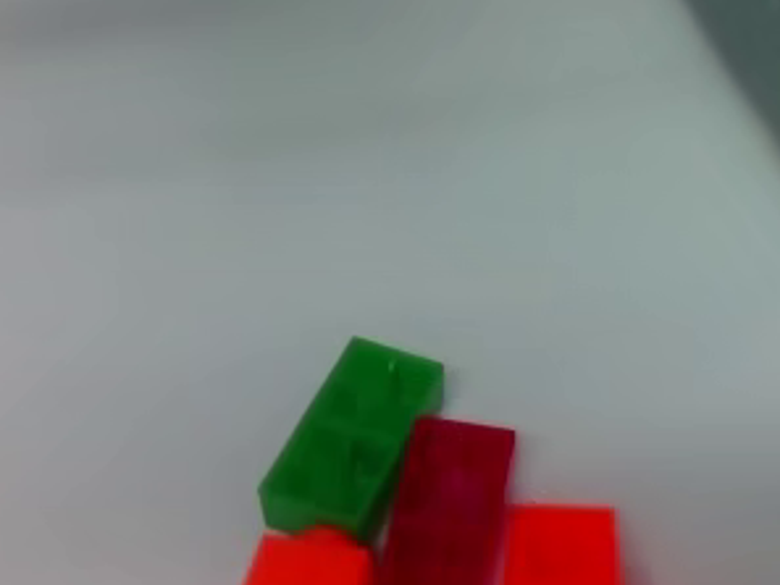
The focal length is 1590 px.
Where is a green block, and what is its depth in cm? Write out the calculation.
Position in the image: (334, 470)
Opposite edges: (302, 419), (398, 467)
Apparent span = sqrt((398 - 302)^2 + (467 - 419)^2) = 107 px
Actual span ≈ 1.7 cm
Distance from the camera = focal length * actual span / apparent span = 1590 * 1.7 / 107 = 25.3 cm
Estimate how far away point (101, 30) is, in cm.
33.3
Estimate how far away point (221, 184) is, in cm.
29.8
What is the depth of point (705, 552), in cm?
24.0
